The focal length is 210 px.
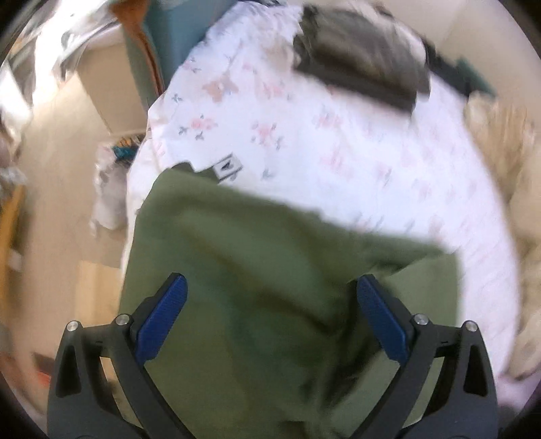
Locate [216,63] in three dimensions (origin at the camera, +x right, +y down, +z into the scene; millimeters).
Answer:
(-96, -274, 287)

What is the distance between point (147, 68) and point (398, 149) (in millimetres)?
446

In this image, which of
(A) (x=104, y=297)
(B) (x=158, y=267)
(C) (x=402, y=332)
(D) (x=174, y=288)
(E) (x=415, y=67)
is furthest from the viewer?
(A) (x=104, y=297)

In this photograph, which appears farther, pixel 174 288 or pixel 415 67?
pixel 415 67

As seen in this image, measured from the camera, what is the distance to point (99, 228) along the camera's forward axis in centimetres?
59.9

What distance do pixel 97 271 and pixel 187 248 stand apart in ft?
1.80

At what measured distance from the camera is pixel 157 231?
15.8cm

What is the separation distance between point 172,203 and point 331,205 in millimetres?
180

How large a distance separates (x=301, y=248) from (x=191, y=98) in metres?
0.27

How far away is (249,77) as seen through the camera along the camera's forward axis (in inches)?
11.79

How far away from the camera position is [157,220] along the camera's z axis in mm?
160

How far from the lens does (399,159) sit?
0.31 m

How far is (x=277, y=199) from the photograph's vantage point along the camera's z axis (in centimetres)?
24.1

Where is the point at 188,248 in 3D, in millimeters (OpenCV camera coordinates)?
(-68, 25, 159)

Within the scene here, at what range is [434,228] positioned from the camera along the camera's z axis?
0.27 m

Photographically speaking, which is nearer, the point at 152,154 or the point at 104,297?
the point at 152,154

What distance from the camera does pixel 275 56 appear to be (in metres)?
0.34
